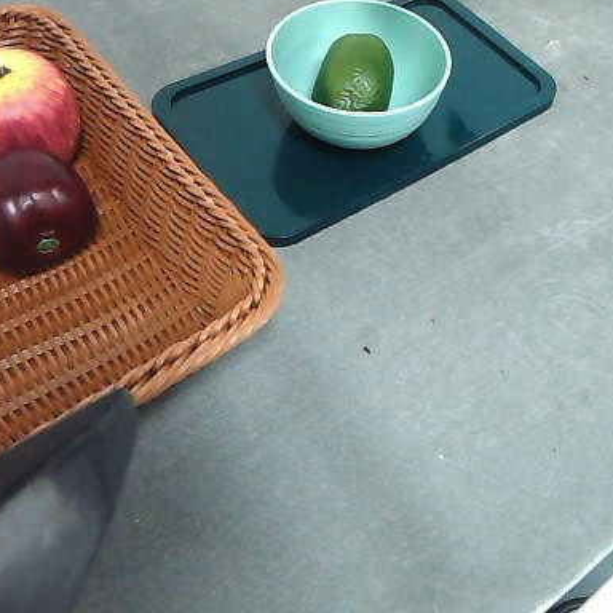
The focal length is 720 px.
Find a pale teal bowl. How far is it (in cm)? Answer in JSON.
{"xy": [415, 99], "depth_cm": 49.4}
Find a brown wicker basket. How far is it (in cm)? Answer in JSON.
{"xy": [187, 276], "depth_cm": 40.3}
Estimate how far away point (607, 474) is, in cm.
36.8
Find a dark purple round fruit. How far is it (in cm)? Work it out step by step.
Location: (27, 209)
Edge pixels: (8, 155), (45, 268)
Span in the image = √((45 − 8)² + (268 − 155)²) = 119 px
Real span ≈ 6.2 cm
Distance from the camera = focal length × real span ÷ span in the image = 720 × 6.2 ÷ 119 = 37.5 cm
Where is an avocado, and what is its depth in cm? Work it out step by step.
Location: (355, 72)
Edge pixels: (321, 66), (392, 78)
Span in the image = √((392 − 321)² + (78 − 66)²) = 72 px
Real span ≈ 4.8 cm
Distance from the camera = focal length × real span ÷ span in the image = 720 × 4.8 ÷ 72 = 48.0 cm
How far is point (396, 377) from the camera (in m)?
0.39
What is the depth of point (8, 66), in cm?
40.5
